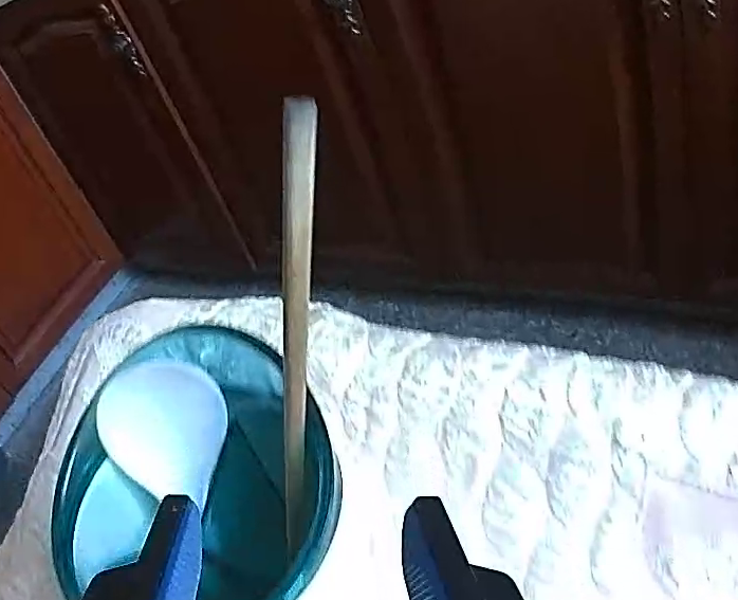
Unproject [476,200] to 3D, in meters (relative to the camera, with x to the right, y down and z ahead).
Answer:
(0.159, -0.146, 0.948)

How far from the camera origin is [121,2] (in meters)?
0.89

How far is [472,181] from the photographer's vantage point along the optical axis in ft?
3.03

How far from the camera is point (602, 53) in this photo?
2.294 ft

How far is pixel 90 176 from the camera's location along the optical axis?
1257mm

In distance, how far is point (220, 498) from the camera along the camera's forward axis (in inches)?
10.26

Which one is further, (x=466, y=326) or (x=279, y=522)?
(x=466, y=326)

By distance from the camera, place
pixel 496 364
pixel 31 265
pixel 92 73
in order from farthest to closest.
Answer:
pixel 31 265, pixel 92 73, pixel 496 364

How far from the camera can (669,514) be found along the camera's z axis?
25.0 cm

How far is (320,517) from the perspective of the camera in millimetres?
203

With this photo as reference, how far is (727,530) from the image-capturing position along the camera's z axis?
9.29 inches

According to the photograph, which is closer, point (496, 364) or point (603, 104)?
point (496, 364)

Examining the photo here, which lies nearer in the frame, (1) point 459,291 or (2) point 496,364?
(2) point 496,364

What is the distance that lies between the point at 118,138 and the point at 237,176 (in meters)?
0.26

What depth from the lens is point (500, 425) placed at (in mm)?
293

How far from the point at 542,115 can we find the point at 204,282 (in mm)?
858

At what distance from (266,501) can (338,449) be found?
0.08m

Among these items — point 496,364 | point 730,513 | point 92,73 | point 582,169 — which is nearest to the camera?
point 730,513

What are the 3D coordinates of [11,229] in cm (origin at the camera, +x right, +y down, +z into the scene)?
(-71.1, -15.5, 116.7)

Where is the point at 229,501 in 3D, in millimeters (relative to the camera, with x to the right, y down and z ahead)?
(-57, 84, 260)

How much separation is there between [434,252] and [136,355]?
846mm

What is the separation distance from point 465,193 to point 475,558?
72.0cm

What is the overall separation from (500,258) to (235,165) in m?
0.47
